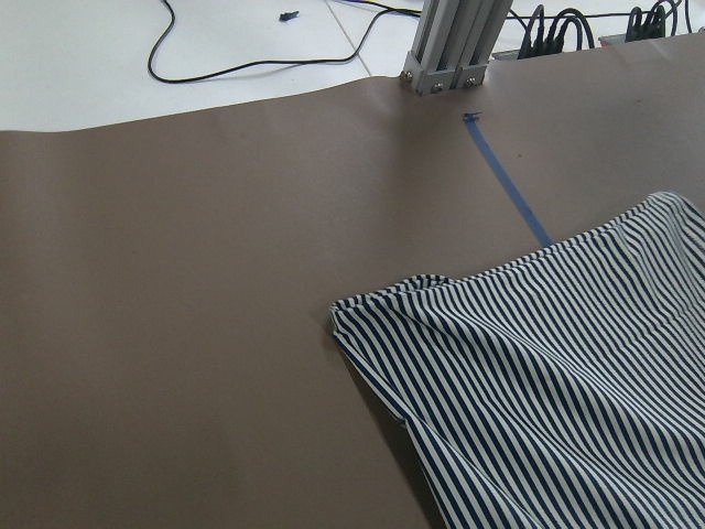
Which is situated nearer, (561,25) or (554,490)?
(554,490)

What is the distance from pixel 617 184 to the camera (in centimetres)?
42.4

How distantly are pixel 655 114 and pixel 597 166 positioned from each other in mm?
109

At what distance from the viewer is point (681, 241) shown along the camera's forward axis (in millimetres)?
390

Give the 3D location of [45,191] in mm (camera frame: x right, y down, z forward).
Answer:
(-204, -51, 339)

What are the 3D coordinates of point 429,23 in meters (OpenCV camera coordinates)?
(0.059, -0.188, 0.395)

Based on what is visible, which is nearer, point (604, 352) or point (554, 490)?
point (554, 490)

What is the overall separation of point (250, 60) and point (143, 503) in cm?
49.7

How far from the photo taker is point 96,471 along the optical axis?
258mm

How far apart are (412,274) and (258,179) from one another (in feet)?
0.429

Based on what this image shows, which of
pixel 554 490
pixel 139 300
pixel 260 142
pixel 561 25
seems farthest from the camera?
pixel 561 25

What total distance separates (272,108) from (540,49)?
1.219ft

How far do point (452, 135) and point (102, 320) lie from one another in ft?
0.968

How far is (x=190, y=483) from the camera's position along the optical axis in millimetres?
262

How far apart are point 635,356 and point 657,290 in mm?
59

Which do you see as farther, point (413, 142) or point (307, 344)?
point (413, 142)

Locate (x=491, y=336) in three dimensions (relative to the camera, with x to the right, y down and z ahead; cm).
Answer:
(8.4, 4.2, 31.1)

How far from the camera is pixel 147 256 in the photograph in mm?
325

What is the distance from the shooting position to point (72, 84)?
53.6 cm

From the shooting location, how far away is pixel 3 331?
288 mm

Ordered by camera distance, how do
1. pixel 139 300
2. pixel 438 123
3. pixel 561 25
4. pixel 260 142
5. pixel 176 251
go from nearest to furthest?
1. pixel 139 300
2. pixel 176 251
3. pixel 260 142
4. pixel 438 123
5. pixel 561 25

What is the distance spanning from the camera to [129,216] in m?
0.339

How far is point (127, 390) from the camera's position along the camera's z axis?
0.281m
